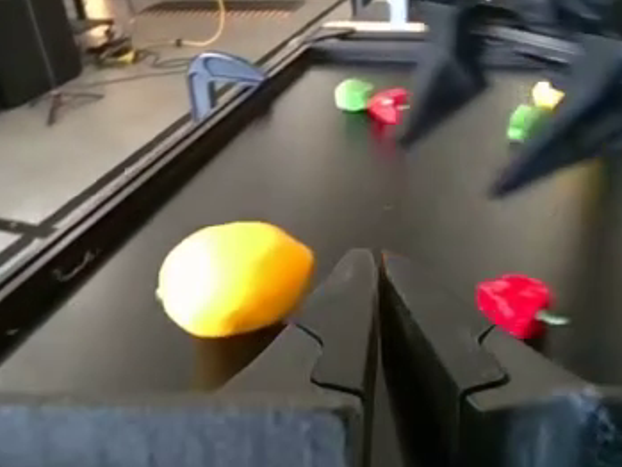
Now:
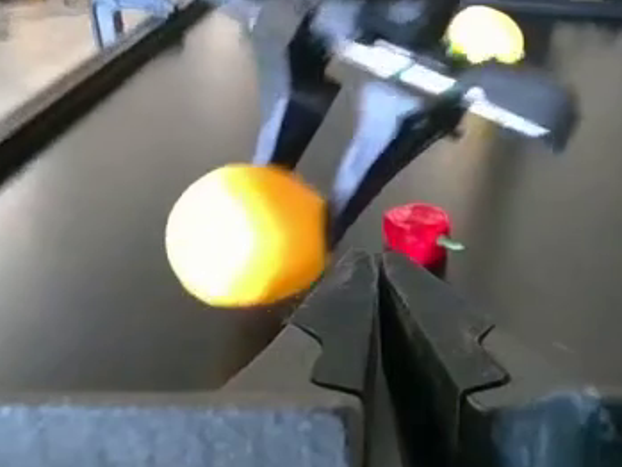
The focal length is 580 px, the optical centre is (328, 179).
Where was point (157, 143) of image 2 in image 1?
[253, 210]
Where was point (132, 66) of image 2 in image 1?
[227, 135]
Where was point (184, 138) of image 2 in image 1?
[278, 205]
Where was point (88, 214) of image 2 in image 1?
hidden
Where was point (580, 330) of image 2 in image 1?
out of view
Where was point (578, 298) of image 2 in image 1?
out of view
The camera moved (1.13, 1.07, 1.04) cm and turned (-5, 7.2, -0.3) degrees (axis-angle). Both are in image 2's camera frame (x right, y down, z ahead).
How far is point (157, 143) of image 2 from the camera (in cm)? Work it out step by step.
Same point in image 1: (253, 210)
Lens distortion: small
Corrected for the turn = (253, 210) rotated by (5, -7.2, 0.3) degrees = (177, 159)
Disparity in x = 177 - 157 = 20 px
Pixels from centre = 177 - 328 = -151 px
Depth = (focal length · move right - pixels from centre · move ahead) / disparity = (580 · 1.13 - (-151) · 1.04) / 20 = (655.4 - (-157.04)) / 20 = 812.44 / 20 = 40.6 cm
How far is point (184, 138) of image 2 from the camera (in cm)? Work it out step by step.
Same point in image 1: (278, 205)
Lens distortion: small
Corrected for the turn = (278, 205) rotated by (5, -7.2, 0.3) degrees = (203, 154)
Disparity in x = 203 - 184 = 19 px
Pixels from centre = 203 - 328 = -125 px
Depth = (focal length · move right - pixels from centre · move ahead) / disparity = (580 · 1.13 - (-125) · 1.04) / 19 = (655.4 - (-130)) / 19 = 785.4 / 19 = 41.3 cm
